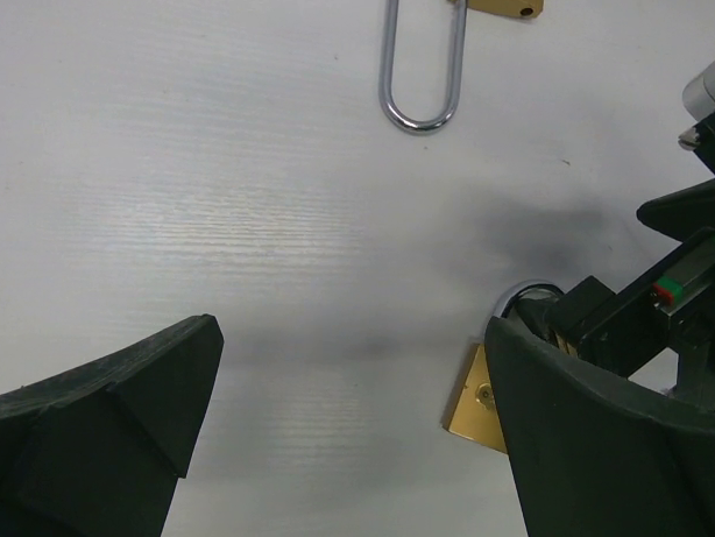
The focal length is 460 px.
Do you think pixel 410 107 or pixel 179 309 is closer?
pixel 179 309

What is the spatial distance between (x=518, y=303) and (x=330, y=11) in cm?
19.2

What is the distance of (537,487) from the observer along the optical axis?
0.10 m

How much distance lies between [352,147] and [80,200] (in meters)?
0.14

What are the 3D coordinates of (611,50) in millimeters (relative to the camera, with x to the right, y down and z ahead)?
(163, -140, 288)

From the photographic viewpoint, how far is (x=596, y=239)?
0.28 m

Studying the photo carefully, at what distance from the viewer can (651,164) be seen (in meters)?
0.29

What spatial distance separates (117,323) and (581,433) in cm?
21.0

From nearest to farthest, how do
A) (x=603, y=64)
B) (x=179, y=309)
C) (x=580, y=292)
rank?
1. (x=580, y=292)
2. (x=179, y=309)
3. (x=603, y=64)

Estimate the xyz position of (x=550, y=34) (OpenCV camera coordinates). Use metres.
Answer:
(0.119, -0.145, 0.279)

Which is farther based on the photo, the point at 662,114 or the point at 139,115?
the point at 662,114

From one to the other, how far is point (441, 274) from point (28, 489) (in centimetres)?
21.4

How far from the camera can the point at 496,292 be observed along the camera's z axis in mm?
263

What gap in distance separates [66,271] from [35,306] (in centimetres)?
2.1

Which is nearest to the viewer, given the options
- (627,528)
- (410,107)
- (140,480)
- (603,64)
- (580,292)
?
(627,528)

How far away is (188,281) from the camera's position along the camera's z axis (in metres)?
0.23

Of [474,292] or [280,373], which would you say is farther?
[474,292]

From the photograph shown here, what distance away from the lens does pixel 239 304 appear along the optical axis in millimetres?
233

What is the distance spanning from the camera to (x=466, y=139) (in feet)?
0.87

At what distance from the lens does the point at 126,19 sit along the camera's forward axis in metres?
0.23

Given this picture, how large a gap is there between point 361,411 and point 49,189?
0.19m

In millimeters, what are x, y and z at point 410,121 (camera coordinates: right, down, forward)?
(29, -81, 252)

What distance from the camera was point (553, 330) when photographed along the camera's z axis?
0.504 ft
